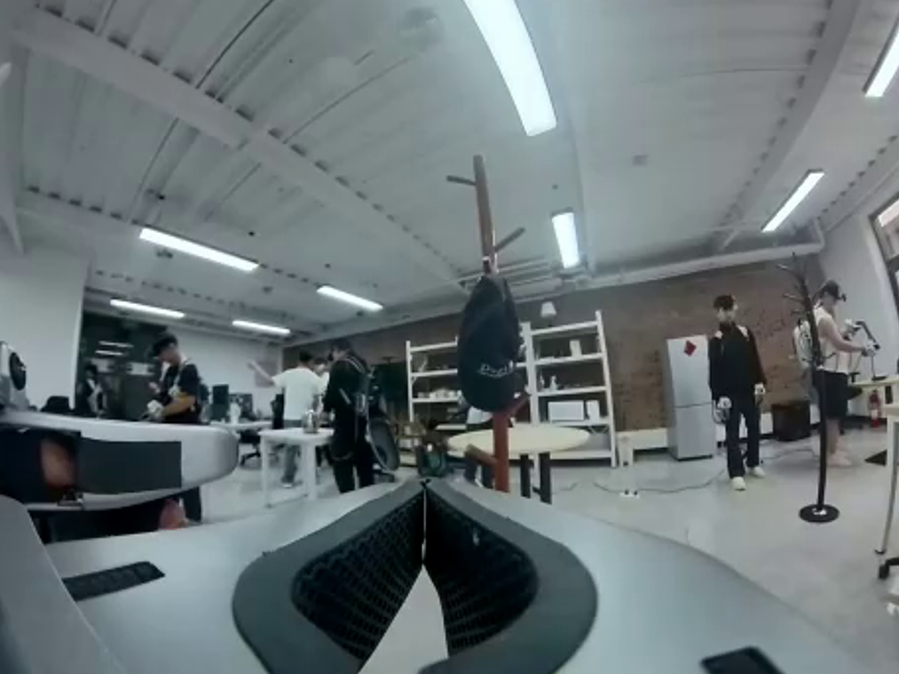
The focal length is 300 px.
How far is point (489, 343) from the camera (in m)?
0.538
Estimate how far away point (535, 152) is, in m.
2.041
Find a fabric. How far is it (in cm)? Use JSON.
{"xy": [491, 381], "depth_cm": 56.3}
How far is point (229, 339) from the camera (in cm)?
489.4
